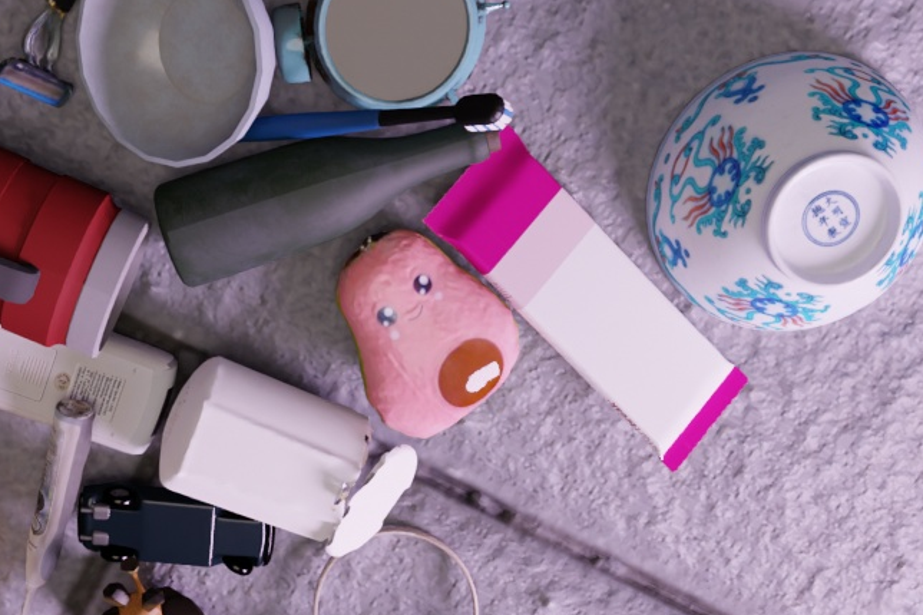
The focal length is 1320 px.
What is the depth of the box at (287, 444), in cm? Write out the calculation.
Endpoints: (170, 411), (394, 505)
Physical size ≈ 13.0 cm
Apparent size = sqrt((394 - 170)^2 + (505 - 411)^2) = 243 px
Distance from the camera = focal length * physical size / apparent size = 1320 * 13.0 / 243 = 70.6 cm
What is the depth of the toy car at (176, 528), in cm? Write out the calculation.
Endpoints: (76, 516), (274, 536)
Physical size ≈ 11.3 cm
Apparent size = sqrt((274 - 76)^2 + (536 - 516)^2) = 199 px
Distance from the camera = focal length * physical size / apparent size = 1320 * 11.3 / 199 = 75.0 cm
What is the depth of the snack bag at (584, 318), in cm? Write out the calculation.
Endpoints: (462, 172), (713, 423)
Physical size ≈ 18.7 cm
Apparent size = sqrt((713 - 462)^2 + (423 - 172)^2) = 355 px
Distance from the camera = focal length * physical size / apparent size = 1320 * 18.7 / 355 = 69.5 cm
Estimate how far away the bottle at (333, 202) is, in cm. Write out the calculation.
Endpoints: (163, 242), (495, 133)
Physical size ≈ 17.6 cm
Apparent size = sqrt((495 - 163)^2 + (242 - 133)^2) = 349 px
Distance from the camera = focal length * physical size / apparent size = 1320 * 17.6 / 349 = 66.6 cm
